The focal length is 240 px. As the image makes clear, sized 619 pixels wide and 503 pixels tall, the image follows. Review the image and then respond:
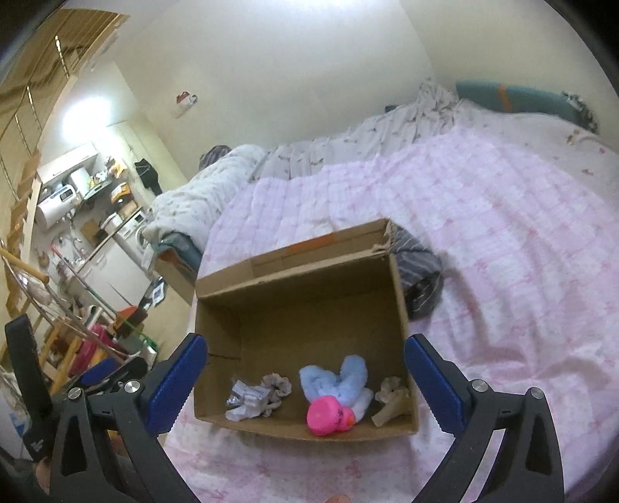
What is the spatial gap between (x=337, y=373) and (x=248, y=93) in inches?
68.65

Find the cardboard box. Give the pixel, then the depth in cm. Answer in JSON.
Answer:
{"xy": [398, 294], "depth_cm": 21.8}

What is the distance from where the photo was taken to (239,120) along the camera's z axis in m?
1.421

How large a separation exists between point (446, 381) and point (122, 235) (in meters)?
3.139

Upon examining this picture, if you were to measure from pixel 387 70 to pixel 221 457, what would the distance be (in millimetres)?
1992

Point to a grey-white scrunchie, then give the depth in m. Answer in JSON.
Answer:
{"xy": [282, 386], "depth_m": 0.324}

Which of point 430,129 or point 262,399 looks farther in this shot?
point 430,129

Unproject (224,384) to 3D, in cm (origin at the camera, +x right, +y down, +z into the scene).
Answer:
(-13.2, 18.5, 33.0)

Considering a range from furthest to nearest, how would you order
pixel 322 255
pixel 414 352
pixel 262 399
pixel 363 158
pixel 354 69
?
pixel 354 69
pixel 363 158
pixel 322 255
pixel 262 399
pixel 414 352

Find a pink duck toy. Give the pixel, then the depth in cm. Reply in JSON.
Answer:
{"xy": [329, 417], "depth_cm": 19.7}

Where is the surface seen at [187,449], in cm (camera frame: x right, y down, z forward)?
(-21.3, 32.2, 29.1)

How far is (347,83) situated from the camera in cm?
125.0

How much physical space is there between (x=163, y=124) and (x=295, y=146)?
1.174 meters

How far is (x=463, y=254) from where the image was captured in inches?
13.36

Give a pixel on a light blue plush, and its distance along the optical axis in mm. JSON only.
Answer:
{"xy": [336, 377], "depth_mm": 256}

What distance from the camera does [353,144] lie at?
999 mm

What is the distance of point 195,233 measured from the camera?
649 mm

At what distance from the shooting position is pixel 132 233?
235.6cm

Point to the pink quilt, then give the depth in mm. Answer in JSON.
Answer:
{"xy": [503, 240], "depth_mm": 314}

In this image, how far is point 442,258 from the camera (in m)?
0.357

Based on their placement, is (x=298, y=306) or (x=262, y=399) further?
(x=298, y=306)

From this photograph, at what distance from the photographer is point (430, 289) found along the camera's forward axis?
312mm
